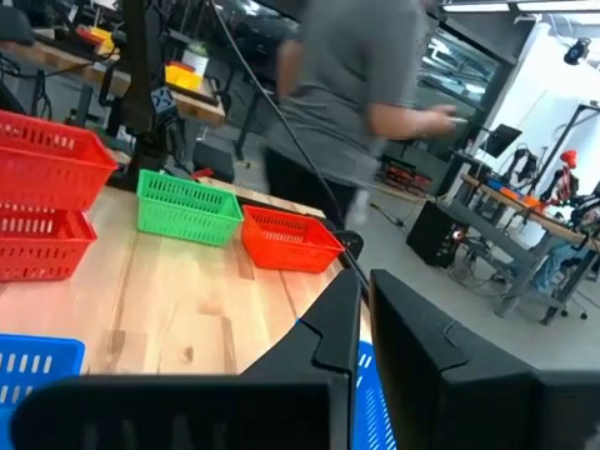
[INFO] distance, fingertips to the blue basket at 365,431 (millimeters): 271
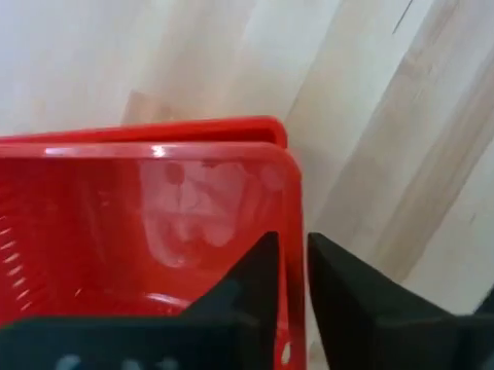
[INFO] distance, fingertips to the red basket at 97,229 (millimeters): 162
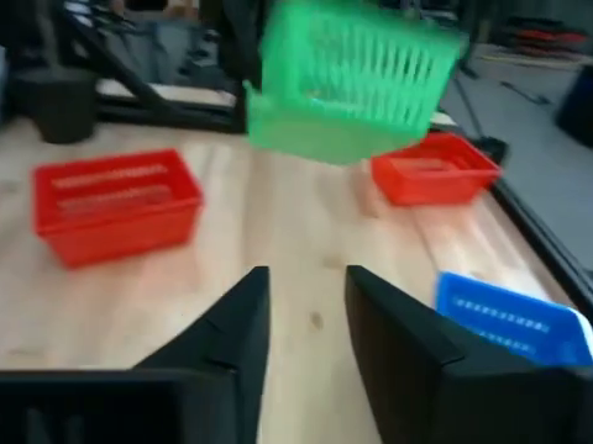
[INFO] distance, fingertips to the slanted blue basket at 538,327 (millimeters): 305
